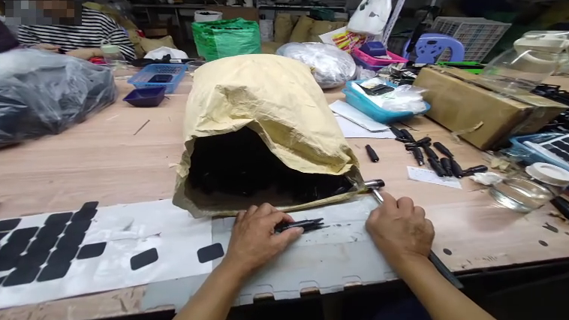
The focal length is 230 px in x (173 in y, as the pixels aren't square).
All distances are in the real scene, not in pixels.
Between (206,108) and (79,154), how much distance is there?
495 mm

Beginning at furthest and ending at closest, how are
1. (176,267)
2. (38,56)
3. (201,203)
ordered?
(38,56), (201,203), (176,267)

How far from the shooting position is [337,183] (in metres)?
0.531

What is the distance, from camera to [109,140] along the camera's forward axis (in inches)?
24.44

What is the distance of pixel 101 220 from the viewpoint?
0.457 metres

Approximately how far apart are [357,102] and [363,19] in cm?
69.8

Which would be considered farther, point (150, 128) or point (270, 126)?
point (150, 128)

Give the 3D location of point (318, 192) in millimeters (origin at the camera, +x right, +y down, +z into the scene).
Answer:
(66, 81, 520)

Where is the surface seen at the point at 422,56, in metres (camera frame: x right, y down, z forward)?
(0.990, -0.980, 1.584)

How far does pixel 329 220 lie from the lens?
1.618 feet

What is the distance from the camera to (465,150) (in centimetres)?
71.2

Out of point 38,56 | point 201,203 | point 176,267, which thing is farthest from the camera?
point 38,56

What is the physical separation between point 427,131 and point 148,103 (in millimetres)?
951

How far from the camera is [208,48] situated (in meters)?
1.104

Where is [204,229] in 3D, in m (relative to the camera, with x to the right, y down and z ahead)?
(-0.148, 0.160, 0.462)

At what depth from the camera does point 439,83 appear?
0.767m

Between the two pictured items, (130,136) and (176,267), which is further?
(130,136)

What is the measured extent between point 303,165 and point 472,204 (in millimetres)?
388

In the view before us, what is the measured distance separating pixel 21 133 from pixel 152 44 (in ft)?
8.627

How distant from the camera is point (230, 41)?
1.064 m

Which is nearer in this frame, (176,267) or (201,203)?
(176,267)

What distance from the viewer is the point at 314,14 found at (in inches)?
125.38

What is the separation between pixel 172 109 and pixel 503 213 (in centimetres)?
95.3
